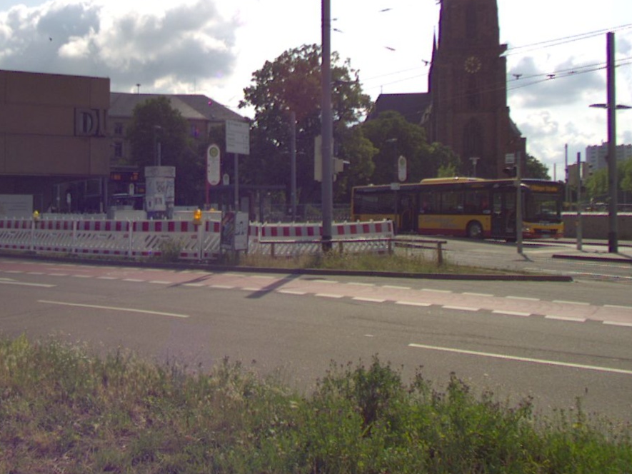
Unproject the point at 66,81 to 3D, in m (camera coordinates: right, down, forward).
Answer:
(-11.64, -7.14, 31.80)

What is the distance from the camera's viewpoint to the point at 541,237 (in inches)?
1292

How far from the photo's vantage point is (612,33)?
84.7ft

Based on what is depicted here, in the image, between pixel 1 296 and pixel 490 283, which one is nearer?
pixel 1 296

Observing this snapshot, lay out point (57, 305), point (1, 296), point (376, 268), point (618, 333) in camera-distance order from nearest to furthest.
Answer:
point (618, 333) < point (57, 305) < point (1, 296) < point (376, 268)

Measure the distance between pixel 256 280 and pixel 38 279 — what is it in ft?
15.1

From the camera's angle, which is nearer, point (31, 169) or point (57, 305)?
point (57, 305)

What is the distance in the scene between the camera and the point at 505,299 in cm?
1262

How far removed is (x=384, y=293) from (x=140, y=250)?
28.8ft

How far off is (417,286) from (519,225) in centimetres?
1957

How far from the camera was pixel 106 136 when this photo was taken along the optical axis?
3296cm

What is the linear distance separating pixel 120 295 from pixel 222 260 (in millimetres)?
5171

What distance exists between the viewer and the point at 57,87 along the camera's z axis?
31572 mm

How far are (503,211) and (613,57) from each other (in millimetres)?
8864

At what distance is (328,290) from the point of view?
1306 centimetres

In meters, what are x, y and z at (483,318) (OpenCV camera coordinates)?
(2.20, 1.06, 10.52)

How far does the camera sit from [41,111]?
3116 centimetres

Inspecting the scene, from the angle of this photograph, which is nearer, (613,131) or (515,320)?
(515,320)

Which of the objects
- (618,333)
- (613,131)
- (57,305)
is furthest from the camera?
(613,131)

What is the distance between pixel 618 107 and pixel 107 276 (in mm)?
18894

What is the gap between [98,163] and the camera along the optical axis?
32787 mm

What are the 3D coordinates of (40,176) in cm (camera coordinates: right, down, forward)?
(-1272, -267, 3135)

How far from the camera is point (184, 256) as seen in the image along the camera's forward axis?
680 inches
